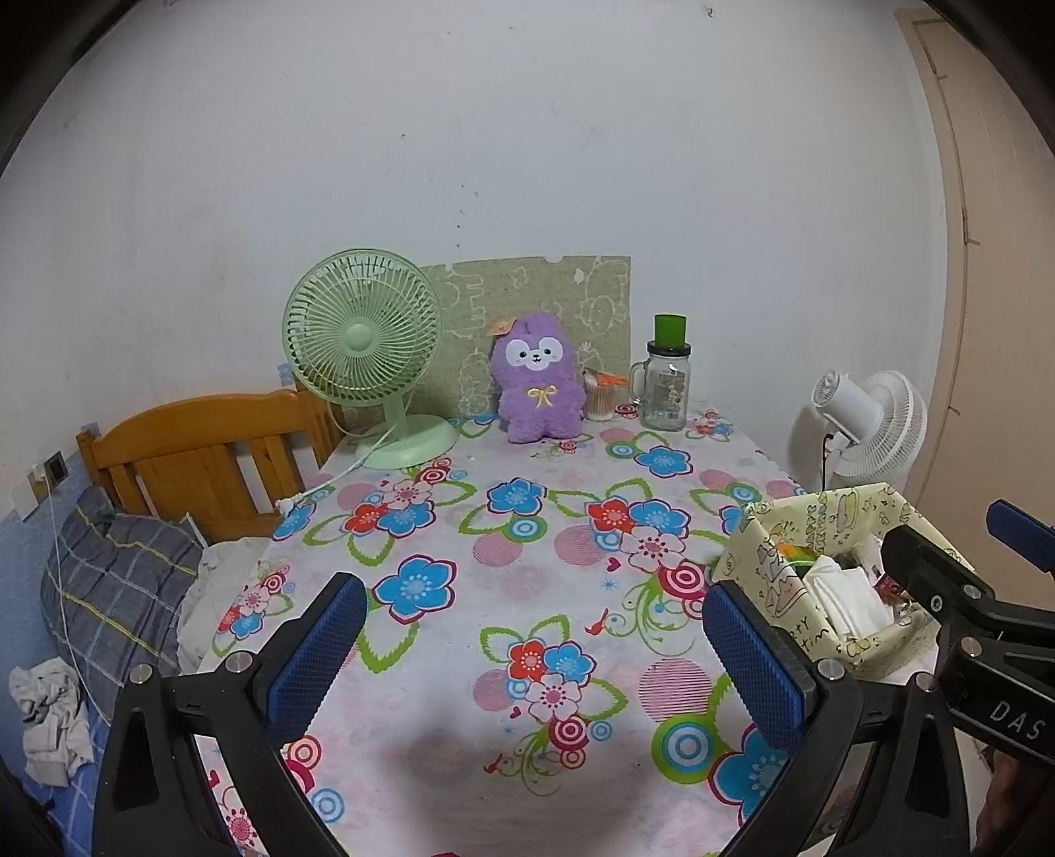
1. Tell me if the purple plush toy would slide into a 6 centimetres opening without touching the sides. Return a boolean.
False
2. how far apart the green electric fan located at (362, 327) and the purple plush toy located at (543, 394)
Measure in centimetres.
Approx. 29.0 centimetres
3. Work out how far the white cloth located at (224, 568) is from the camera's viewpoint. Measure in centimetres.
Approx. 53.0 centimetres
